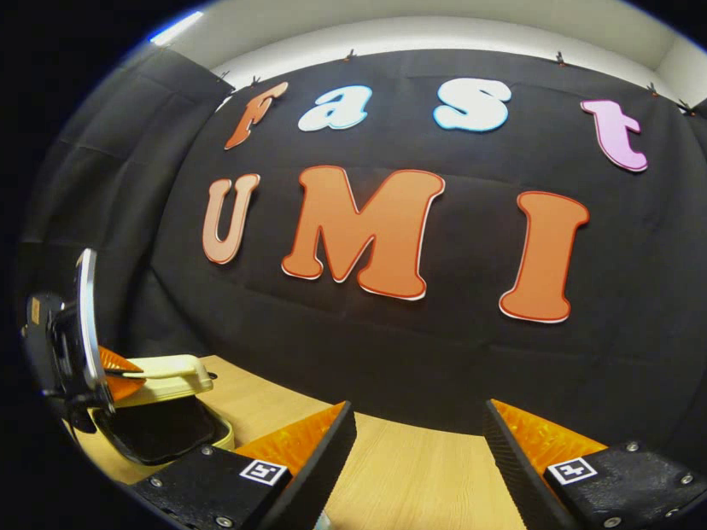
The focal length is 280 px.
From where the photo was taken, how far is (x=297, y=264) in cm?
65.9

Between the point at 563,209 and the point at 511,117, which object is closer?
the point at 563,209

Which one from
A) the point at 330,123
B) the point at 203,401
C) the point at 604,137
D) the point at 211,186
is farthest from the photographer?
the point at 211,186

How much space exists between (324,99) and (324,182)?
0.39 meters

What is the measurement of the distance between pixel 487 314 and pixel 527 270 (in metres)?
0.13

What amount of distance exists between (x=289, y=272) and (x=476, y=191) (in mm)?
476

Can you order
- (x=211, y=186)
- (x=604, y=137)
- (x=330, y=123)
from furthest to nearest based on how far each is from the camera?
(x=211, y=186) > (x=330, y=123) > (x=604, y=137)

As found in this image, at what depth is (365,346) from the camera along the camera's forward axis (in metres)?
0.60

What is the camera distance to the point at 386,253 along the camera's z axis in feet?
1.87

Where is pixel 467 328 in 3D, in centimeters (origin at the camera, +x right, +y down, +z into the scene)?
(22.7, 14.5, 50.9)

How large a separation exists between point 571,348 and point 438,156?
56.3 centimetres

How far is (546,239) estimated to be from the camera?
17.61 inches

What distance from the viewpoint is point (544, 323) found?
44.4 cm

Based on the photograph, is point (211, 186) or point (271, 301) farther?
point (211, 186)

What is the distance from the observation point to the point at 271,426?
52.1cm

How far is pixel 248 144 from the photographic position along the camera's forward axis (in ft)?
2.73

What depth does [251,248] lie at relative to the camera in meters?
0.73

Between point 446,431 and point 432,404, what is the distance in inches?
4.29

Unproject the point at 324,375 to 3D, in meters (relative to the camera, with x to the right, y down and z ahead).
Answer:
(-0.089, 0.316, 0.660)

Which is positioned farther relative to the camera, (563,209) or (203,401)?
(203,401)

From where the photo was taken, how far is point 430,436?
0.53 m

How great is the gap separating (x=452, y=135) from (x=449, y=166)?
0.10 m

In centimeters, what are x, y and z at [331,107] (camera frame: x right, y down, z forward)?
(-10.0, -54.1, 71.6)
